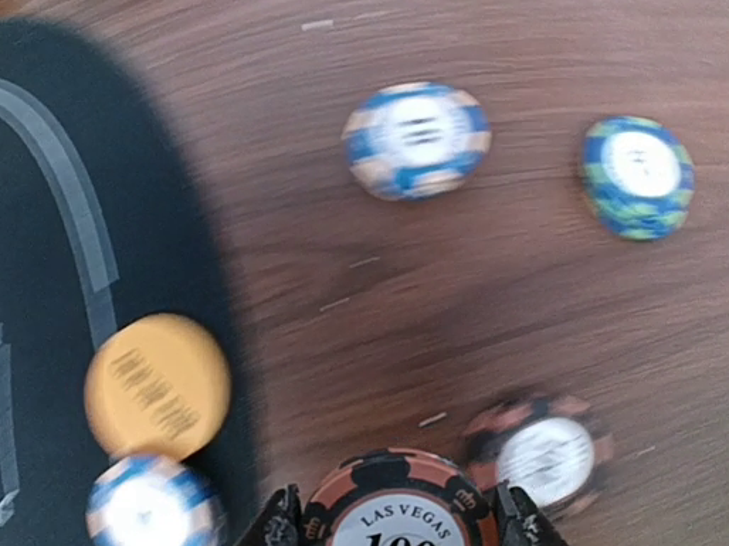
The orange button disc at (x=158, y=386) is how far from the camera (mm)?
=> Looking through the camera, the orange button disc at (x=158, y=386) is about 146 mm away.
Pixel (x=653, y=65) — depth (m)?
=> The z-distance from the camera to pixel (x=653, y=65) is 0.172 m.
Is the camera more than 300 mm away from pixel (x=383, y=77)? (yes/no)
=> No
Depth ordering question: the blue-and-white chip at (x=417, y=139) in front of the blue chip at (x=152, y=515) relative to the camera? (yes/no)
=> No
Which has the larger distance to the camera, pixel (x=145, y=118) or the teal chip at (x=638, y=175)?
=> Of pixel (x=145, y=118) and the teal chip at (x=638, y=175), the one sitting further away is pixel (x=145, y=118).
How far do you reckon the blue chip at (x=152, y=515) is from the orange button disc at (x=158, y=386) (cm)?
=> distance from the blue chip at (x=152, y=515) to the orange button disc at (x=158, y=386) is roughly 4.2 cm
